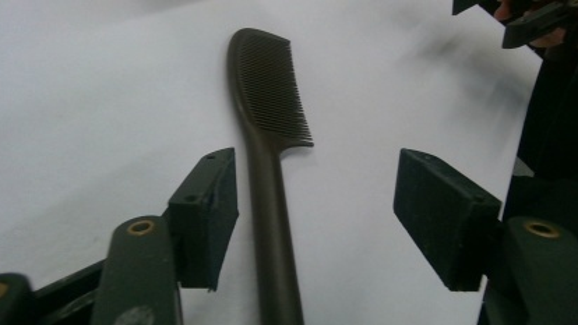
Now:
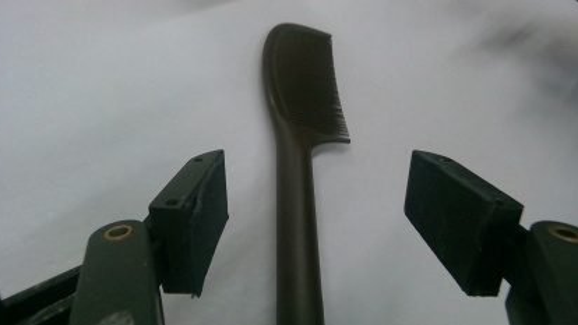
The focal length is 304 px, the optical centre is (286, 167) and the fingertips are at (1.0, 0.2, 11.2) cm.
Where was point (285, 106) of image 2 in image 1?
[252, 112]
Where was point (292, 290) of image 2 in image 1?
[273, 287]
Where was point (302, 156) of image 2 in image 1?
[272, 161]
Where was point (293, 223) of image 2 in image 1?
[269, 226]
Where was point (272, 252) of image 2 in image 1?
[249, 252]
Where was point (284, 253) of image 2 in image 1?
[262, 253]
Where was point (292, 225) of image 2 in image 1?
[268, 227]
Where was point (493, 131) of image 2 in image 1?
[433, 132]
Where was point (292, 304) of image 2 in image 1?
[274, 299]
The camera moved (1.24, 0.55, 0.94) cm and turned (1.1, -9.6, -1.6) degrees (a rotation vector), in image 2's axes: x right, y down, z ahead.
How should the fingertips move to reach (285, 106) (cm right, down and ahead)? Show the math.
Same point in image 1: (252, 112)
Lens distortion: small
With the camera's turn undone = (252, 112) rotated by (-1.1, 9.6, 1.6) degrees = (305, 118)
Disparity in x = 305 - 285 = 20 px
Pixels from centre = 305 - 286 = 19 px
Depth = (focal length · move right - pixels from centre · move ahead) / disparity = (304 · 1.24 - 19 · 0.94) / 20 = (376.96 - 17.86) / 20 = 359.1 / 20 = 18.0 cm
Right of the camera = (x - centre x) · depth / focal length = (285 - 286) · 18.0 / 304 = -0.1 cm
Down from the camera = (y - centre y) · depth / focal length = (106 - 167) · 18.0 / 304 = -3.6 cm
From the fingertips = (right, down, depth) - fingertips = (-0.1, -3.6, 18.0) - (1.0, 0.2, 11.2) = (-1.1, -3.8, 6.8) cm
Between the fingers? no
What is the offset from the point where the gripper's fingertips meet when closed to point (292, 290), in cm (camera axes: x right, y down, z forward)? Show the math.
Same point in image 1: (273, 287)
Lens distortion: small
With the camera's turn undone = (273, 287) rotated by (-1.1, 9.6, 1.6) degrees = (321, 295)
Disparity in x = 321 - 292 = 29 px
Pixels from centre = 321 - 286 = 35 px
Depth = (focal length · move right - pixels from centre · move ahead) / disparity = (304 · 1.24 - 35 · 0.94) / 29 = (376.96 - 32.9) / 29 = 344.06 / 29 = 11.9 cm
Right of the camera = (x - centre x) · depth / focal length = (292 - 286) · 11.9 / 304 = 0.2 cm
Down from the camera = (y - centre y) · depth / focal length = (290 - 167) · 11.9 / 304 = 4.8 cm
From the fingertips = (right, down, depth) - fingertips = (0.2, 4.8, 11.9) - (1.0, 0.2, 11.2) = (-0.8, 4.6, 0.7) cm
Between the fingers? no
